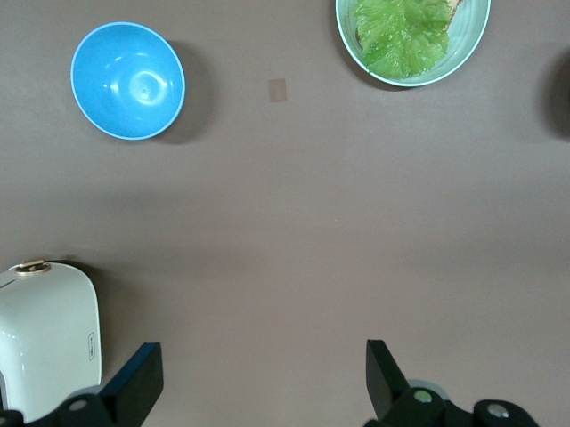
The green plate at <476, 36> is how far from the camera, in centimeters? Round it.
It's about 44 centimeters away.
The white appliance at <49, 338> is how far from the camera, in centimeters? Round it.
It's about 40 centimeters away.
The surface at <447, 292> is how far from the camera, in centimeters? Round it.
It's about 54 centimeters away.
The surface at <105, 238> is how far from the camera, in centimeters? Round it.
It's about 51 centimeters away.
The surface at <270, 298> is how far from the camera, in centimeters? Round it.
It's about 54 centimeters away.
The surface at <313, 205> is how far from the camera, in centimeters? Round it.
It's about 51 centimeters away.
